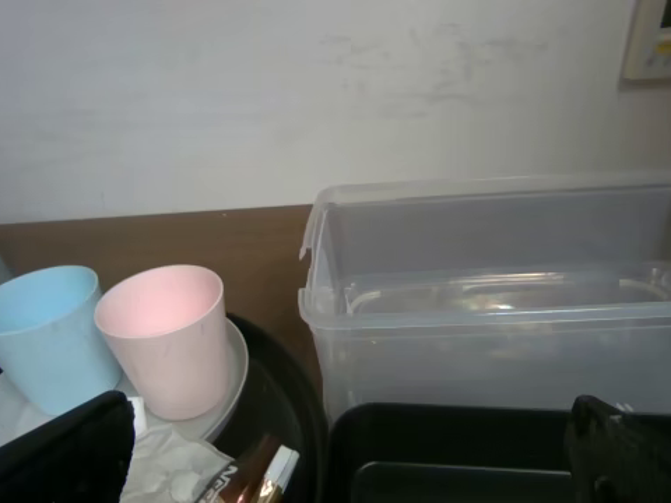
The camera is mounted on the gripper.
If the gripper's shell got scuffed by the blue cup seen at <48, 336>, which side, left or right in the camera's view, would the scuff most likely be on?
left
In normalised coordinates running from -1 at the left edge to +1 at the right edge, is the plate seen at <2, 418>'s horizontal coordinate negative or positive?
negative
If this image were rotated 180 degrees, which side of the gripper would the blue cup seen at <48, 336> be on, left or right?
right
